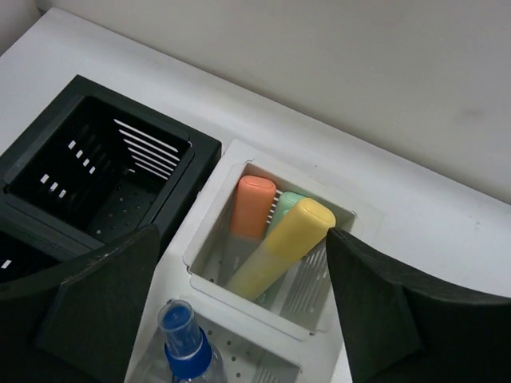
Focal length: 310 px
1. Tell me the sideways offset of the orange-capped near 254,206 relative to the end effector. Use a full sentence.
Measured sideways from the fingers, the position of the orange-capped near 254,206 is 0.6 cm right.
2. Is the orange-capped near 254,206 still farther away than 2 cm along the line the tool tip is pointing?
yes
3. Measure the sideways offset of the blue-capped marker near 185,339 from the jaws. Use a full sentence.
Compared with the fingertips, the blue-capped marker near 185,339 sits off to the side by 2.6 cm left.
4. Say the depth of the blue-capped marker near 185,339. Use a full sentence.
The camera's distance to the blue-capped marker near 185,339 comes out to 14.9 cm.
